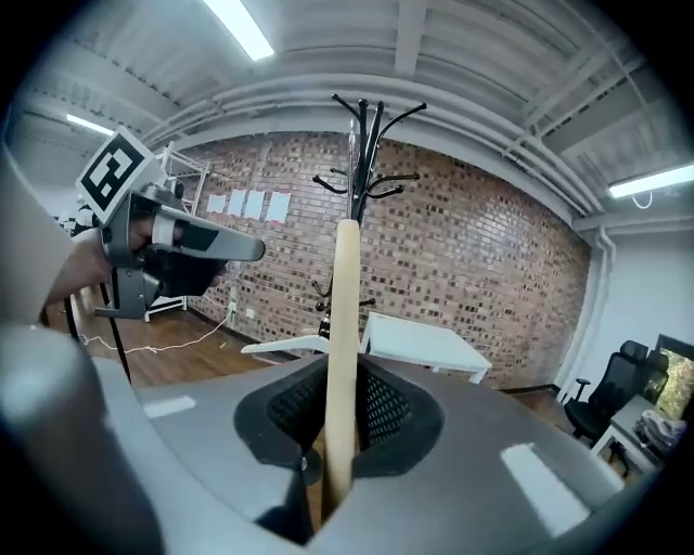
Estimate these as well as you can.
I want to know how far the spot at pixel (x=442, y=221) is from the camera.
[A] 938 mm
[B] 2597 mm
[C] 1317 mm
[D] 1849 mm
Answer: [C] 1317 mm
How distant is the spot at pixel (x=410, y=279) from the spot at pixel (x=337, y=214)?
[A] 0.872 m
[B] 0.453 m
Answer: [A] 0.872 m
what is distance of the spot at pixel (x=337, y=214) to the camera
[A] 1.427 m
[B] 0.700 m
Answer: [A] 1.427 m
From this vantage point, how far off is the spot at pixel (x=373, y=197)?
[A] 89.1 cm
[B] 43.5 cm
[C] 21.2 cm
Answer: [B] 43.5 cm
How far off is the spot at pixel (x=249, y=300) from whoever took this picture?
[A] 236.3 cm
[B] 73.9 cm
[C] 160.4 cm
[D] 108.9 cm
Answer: [C] 160.4 cm
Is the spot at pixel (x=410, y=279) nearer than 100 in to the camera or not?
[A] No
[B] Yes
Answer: [B] Yes
